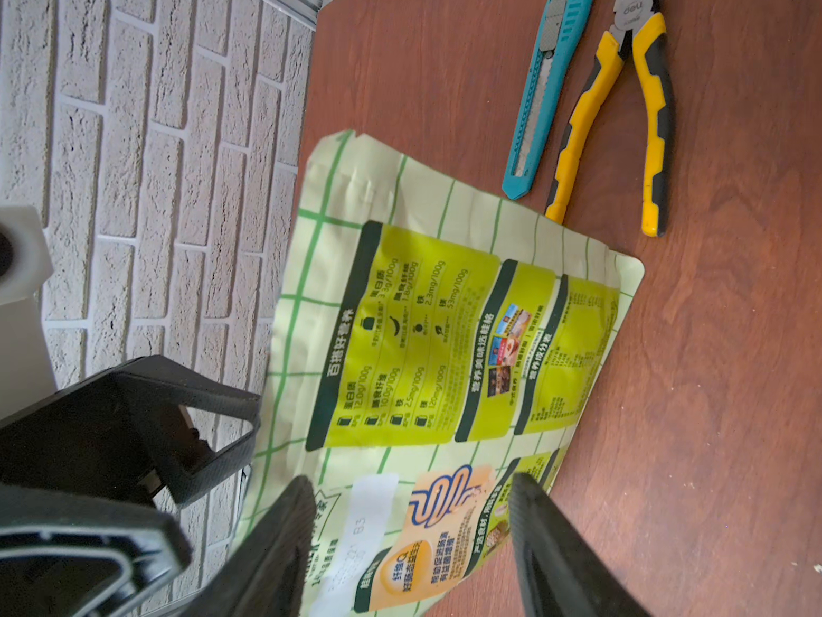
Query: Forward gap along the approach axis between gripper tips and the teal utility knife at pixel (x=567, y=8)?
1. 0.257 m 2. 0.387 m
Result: 1.
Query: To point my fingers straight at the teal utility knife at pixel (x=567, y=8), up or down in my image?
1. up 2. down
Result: 1.
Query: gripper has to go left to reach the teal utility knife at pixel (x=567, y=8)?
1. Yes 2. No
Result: 2.
